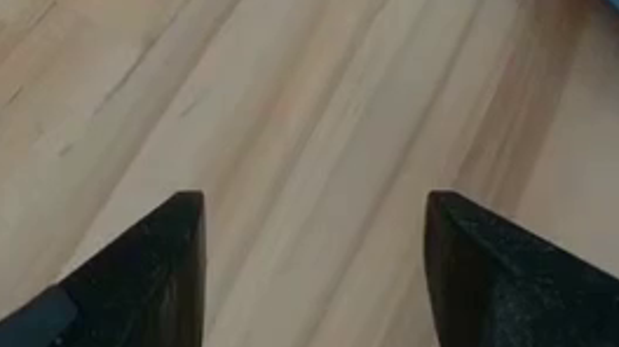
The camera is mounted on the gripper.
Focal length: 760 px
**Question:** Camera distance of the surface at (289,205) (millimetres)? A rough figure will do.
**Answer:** Approximately 295 mm.

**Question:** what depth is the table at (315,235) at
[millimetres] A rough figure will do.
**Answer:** That's 293 mm.

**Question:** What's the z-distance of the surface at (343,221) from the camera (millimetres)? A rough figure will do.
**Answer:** The camera is 297 mm from the surface at (343,221).

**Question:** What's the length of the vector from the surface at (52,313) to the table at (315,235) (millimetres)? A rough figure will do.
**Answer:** Around 225 mm, point to point.

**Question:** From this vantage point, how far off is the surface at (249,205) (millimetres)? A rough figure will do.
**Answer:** 292 mm, roughly.

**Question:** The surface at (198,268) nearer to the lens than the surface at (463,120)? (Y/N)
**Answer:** Y

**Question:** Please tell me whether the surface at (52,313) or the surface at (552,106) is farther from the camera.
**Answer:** The surface at (552,106), I'd say.

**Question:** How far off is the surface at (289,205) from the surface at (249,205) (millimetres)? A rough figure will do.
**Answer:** Around 15 mm.

